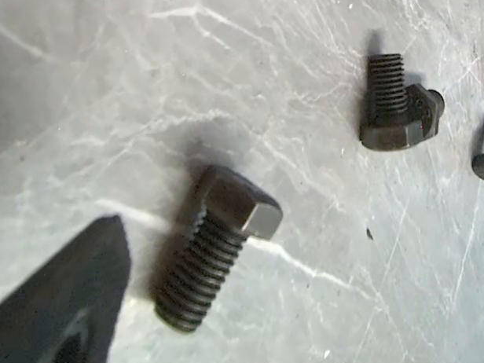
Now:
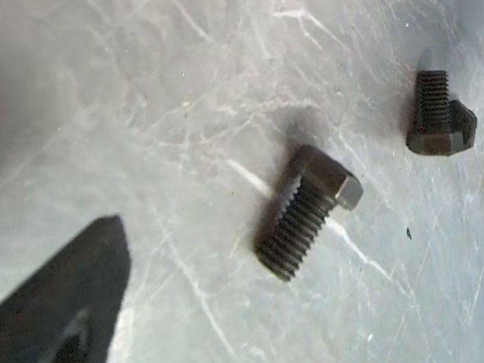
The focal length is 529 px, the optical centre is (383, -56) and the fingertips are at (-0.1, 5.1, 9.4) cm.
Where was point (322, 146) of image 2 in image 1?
[238, 162]
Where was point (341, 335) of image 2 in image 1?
[287, 361]
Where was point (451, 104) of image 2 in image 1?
[408, 91]
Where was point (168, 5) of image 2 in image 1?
out of view
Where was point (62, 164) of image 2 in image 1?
out of view
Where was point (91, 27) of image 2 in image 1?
out of view
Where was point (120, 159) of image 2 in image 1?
out of view
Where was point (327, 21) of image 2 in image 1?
[235, 15]
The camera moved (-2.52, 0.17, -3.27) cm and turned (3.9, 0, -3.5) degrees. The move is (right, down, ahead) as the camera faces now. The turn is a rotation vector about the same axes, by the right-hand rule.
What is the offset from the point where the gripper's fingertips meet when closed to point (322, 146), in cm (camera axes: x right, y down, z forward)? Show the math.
Match in image 1: (238, 162)
Lens distortion: small
Corrected for the turn = (238, 162) rotated by (-3.9, 0, 3.5) degrees = (219, 196)
Parallax in x = 219 − 322 = -103 px
Pixels from centre = 219 − 383 = -164 px
Depth = (focal length × move right − pixels from centre × move ahead) ÷ parallax = (529 × (-2.52) − (-164) × (-3.27)) ÷ (-103) = (-1333.08 − 536.28) ÷ (-103) = -1869.36 ÷ (-103) = 18.1 cm
Right of the camera ≈ -2.1 cm
Down from the camera ≈ 6.5 cm
From the fingertips = (right, down, depth) − fingertips = (-2.1, 6.5, 18.1) − (-0.1, 5.1, 9.4) = (-2.0, 1.4, 8.7) cm
Would closing now pinch that exact spot? no
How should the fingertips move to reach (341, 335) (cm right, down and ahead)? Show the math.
Match in image 1: (287, 361)
Lens distortion: small
Corrected for the turn = (287, 361) rotated by (-3.9, 0, 3.5) degrees = (253, 416)
Parallax in x = 253 − 341 = -88 px
Pixels from centre = 253 − 383 = -130 px
Depth = (focal length × move right − pixels from centre × move ahead) ÷ parallax = (529 × (-2.52) − (-130) × (-3.27)) ÷ (-88) = (-1333.08 − 425.1) ÷ (-88) = -1758.18 ÷ (-88) = 20.0 cm
Right of the camera ≈ -1.6 cm
Down from the camera ≈ 13.9 cm
From the fingertips = (right, down, depth) − fingertips = (-1.6, 13.9, 20.0) − (-0.1, 5.1, 9.4) = (-1.5, 8.8, 10.6) cm
Would closing now pinch that exact spot? no
